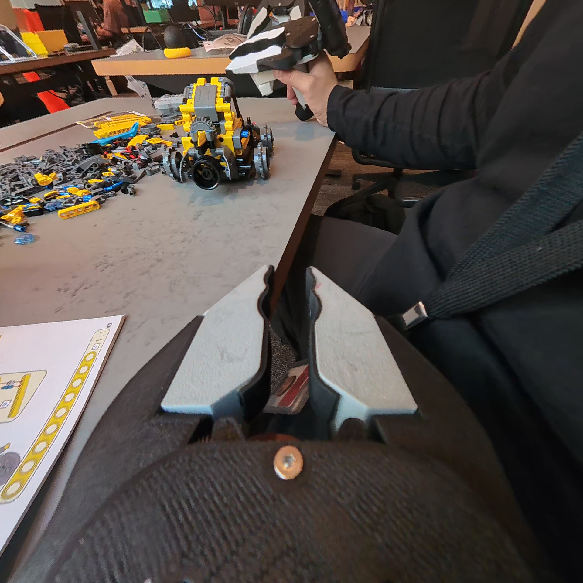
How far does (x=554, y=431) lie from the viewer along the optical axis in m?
0.100

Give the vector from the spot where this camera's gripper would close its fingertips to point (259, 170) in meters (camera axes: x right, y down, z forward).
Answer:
(-0.039, -0.135, 0.150)

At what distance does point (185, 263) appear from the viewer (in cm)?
21.5

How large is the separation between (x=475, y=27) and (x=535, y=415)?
1.226 m

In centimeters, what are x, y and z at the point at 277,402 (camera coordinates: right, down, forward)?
(-0.7, 5.6, 12.4)

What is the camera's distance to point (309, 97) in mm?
418

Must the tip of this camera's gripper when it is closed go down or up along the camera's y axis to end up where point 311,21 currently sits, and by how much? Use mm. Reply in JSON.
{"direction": "up", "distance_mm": 391}

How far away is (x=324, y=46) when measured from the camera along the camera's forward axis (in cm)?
37.6

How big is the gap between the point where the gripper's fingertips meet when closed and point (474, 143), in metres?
0.335

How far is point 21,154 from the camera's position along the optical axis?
431mm

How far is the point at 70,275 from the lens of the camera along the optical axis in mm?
210

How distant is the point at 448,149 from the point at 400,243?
0.236 metres

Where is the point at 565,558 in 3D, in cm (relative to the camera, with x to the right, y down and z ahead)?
(9.3, 9.1, 8.3)

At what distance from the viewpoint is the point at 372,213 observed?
2.319 feet

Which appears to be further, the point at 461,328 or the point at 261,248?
the point at 261,248

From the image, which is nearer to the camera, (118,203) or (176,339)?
(176,339)

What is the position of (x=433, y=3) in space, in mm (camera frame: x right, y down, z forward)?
(445, -900, 765)

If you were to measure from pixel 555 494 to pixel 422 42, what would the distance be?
4.111ft

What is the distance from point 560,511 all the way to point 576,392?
4.3 cm

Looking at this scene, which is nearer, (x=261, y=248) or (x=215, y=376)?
(x=215, y=376)

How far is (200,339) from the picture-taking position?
84 mm

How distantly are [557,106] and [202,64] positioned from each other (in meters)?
0.798

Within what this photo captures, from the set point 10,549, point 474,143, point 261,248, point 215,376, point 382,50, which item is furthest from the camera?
point 382,50

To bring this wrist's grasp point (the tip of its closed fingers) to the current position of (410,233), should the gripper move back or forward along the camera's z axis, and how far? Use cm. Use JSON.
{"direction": "forward", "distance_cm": 5.3}

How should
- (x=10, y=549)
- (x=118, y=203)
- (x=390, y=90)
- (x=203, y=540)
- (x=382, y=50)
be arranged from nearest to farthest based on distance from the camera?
(x=203, y=540) < (x=10, y=549) < (x=118, y=203) < (x=382, y=50) < (x=390, y=90)

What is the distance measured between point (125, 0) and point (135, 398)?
5612 mm
